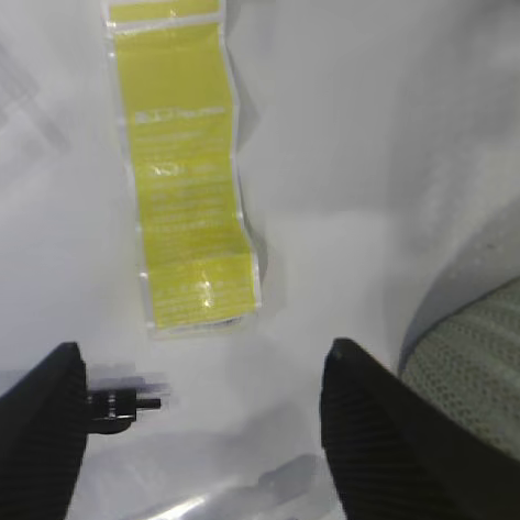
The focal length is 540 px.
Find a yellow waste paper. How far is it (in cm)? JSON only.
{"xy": [184, 187], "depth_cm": 18.4}
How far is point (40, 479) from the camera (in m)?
0.090
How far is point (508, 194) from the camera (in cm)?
20.7
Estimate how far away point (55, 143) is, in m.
0.177
